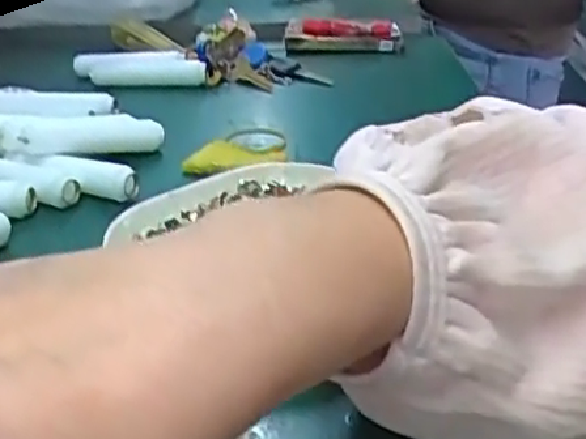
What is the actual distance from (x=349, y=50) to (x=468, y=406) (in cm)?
52.3

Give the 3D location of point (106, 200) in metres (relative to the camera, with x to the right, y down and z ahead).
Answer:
(-0.105, -0.011, 0.452)

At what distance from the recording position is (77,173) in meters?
0.45

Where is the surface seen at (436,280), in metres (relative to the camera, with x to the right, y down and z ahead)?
(0.038, 0.016, 0.213)

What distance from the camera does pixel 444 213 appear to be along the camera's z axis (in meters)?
0.23

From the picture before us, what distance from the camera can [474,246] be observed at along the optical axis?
21.8 cm

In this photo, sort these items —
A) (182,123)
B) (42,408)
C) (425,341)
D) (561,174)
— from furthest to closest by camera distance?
(182,123)
(561,174)
(425,341)
(42,408)

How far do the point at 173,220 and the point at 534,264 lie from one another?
22.8 centimetres

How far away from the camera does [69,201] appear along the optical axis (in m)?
0.45

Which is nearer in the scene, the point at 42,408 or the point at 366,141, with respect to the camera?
the point at 42,408

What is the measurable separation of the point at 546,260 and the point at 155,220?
229mm

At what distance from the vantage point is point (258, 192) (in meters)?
0.42

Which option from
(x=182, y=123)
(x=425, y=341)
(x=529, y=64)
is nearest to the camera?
(x=425, y=341)

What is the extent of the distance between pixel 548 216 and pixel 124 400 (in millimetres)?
134

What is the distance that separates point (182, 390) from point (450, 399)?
0.278ft

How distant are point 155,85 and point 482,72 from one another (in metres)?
0.71

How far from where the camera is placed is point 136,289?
0.599 feet

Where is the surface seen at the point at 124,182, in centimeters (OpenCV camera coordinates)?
(-9.3, -2.1, 44.6)

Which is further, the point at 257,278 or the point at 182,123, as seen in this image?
the point at 182,123

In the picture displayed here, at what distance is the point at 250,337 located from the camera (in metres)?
0.18

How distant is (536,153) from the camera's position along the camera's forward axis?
24.5cm

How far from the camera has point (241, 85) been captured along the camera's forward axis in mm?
631

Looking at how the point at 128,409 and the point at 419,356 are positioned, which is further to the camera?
the point at 419,356
